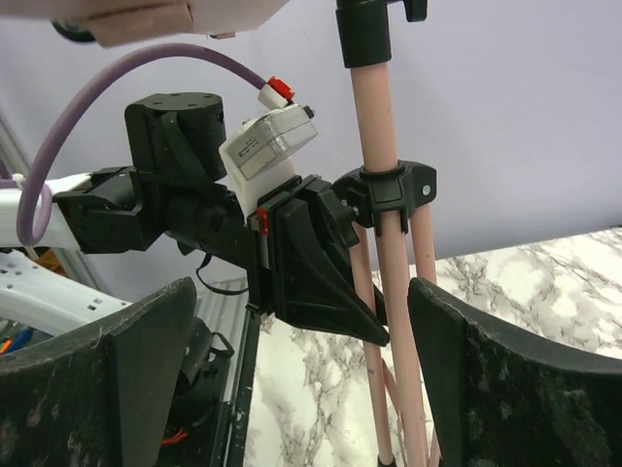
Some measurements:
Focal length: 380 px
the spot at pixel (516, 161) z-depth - 0.64 metres.
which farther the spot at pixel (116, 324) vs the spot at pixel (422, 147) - The spot at pixel (422, 147).
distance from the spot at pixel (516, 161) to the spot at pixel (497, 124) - 0.08 metres.
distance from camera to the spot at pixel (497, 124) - 0.61 metres.
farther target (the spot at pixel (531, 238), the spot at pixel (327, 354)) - The spot at pixel (531, 238).
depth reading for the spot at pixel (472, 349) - 0.09 metres.
